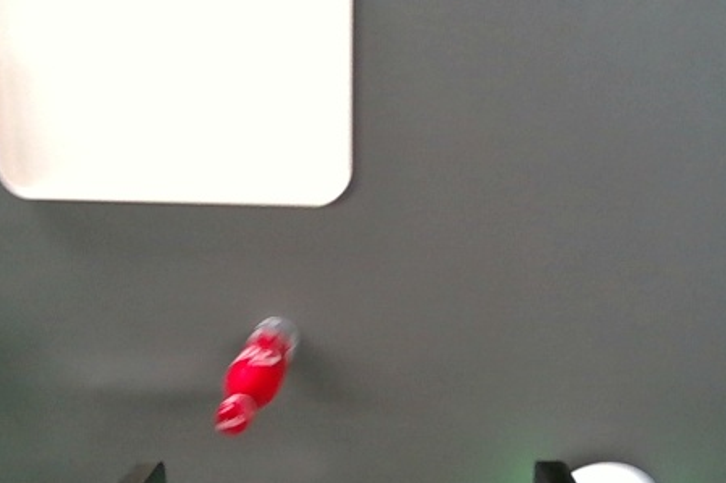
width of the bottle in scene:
5.4 centimeters.
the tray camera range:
63.3 centimeters.
